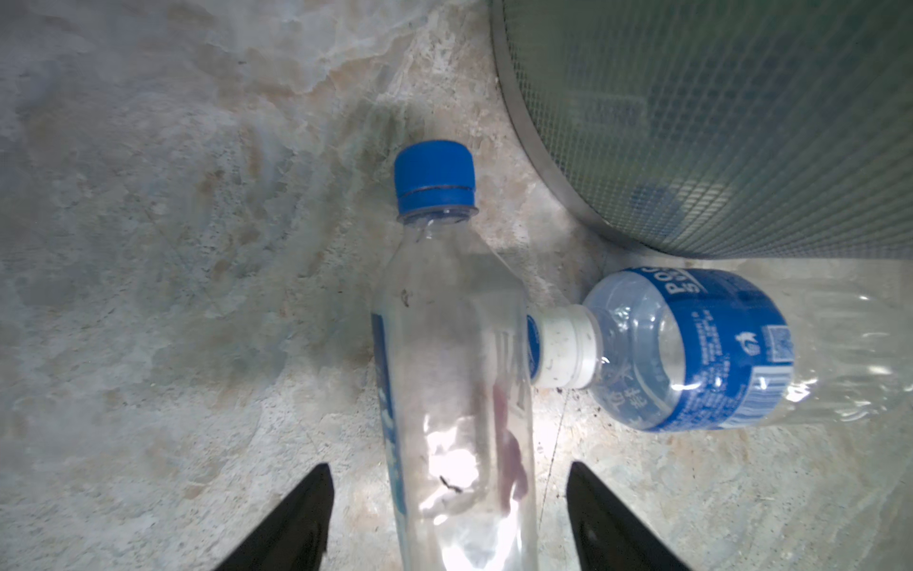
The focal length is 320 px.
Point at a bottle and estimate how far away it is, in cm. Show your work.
Location: (464, 482)
Opposite edges: (375, 360), (526, 353)
Apparent span = √((526 − 375)² + (360 − 353)²) = 151 px
Actual span ≈ 5.2 cm
Distance from the camera = focal length × actual span / apparent span = 320 × 5.2 / 151 = 11.0 cm
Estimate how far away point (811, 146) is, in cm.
7.7
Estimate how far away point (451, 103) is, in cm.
15.0
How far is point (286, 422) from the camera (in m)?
0.14
